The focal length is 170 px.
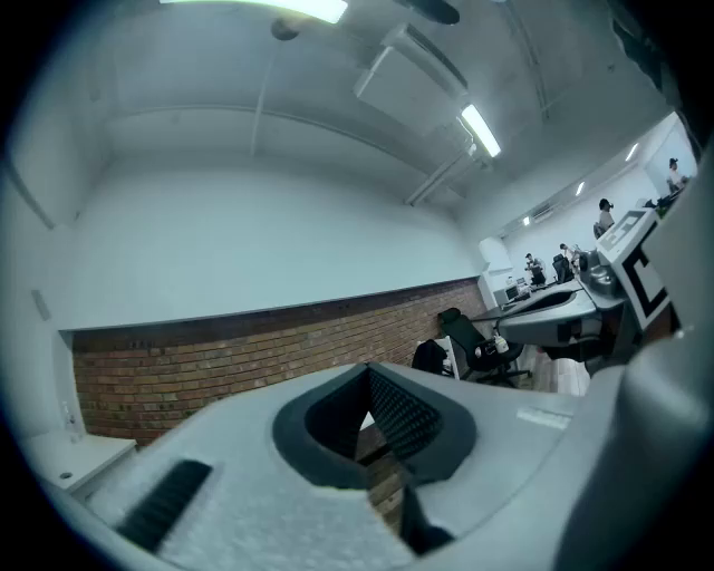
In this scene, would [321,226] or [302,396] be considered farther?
[321,226]

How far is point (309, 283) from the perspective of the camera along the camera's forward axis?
120.6 centimetres

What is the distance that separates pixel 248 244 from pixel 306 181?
0.961 m

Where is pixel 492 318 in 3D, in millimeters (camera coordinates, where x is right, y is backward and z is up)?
(1667, -1791, -442)

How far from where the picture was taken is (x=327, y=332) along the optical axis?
1.285m

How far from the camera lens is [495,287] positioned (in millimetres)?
3427

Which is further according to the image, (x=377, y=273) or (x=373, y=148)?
(x=373, y=148)

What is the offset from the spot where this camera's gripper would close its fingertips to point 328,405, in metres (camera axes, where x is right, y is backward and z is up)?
(-0.024, 0.038, -0.007)

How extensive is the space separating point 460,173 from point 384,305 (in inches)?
112.90

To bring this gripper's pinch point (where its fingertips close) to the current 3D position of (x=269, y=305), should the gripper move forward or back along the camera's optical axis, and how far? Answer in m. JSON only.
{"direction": "forward", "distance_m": 0.899}

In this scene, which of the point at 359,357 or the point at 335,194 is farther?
the point at 335,194

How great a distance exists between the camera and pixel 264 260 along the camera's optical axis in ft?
3.566

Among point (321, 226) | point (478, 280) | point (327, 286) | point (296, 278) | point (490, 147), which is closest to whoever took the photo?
point (296, 278)

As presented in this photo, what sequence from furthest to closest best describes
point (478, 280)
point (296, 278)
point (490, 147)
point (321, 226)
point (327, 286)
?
point (478, 280), point (490, 147), point (321, 226), point (327, 286), point (296, 278)

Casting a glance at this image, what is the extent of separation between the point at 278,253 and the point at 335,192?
39.87 inches

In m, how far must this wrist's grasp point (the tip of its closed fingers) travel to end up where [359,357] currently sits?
1.351

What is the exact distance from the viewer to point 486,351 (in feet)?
4.951

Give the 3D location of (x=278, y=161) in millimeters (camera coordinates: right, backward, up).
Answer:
(-872, -1450, 1302)

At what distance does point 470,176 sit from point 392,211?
7.476ft

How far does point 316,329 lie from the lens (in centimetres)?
124.9

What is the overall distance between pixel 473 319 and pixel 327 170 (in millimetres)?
2746

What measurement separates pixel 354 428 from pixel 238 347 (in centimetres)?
121.0

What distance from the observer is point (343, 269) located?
4.626 ft

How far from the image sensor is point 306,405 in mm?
63

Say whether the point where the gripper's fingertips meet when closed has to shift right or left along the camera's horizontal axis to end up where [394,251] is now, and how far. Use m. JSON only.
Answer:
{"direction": "right", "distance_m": 0.370}

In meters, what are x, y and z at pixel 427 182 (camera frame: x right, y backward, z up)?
(0.975, -2.138, 1.475)

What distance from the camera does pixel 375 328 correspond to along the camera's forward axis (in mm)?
1521
